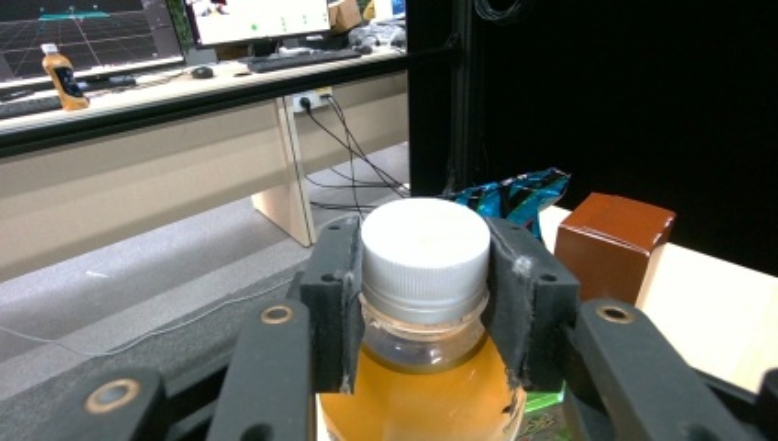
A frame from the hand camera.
Input: If you stretched a string from the bottle seen at column 433, row 394 straight to the white cap seen at column 424, row 234, how long would it be in inches?
Output: 1.4 inches
Input: the white cap seen at column 424, row 234, width
(in inches)
Output: 1.0 inches
Input: what depth is the white cap seen at column 424, row 234 at
(in inches)
Output: 3.6 inches
